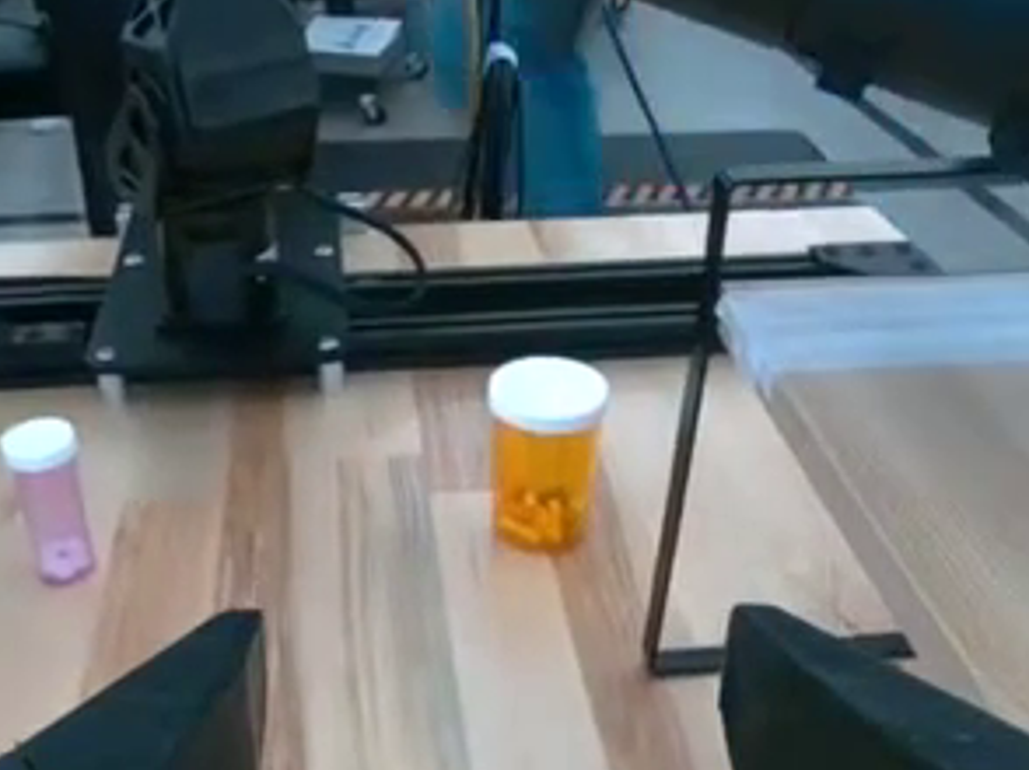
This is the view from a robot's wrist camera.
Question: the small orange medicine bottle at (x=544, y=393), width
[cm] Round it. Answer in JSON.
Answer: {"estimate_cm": 4}

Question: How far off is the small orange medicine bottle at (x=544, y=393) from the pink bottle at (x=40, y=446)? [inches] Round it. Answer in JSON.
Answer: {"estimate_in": 7}

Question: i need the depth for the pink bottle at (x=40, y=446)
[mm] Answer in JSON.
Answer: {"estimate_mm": 415}

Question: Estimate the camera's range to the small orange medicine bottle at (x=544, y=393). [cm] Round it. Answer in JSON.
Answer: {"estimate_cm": 43}

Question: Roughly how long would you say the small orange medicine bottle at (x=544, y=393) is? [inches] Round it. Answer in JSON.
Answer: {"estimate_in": 3}

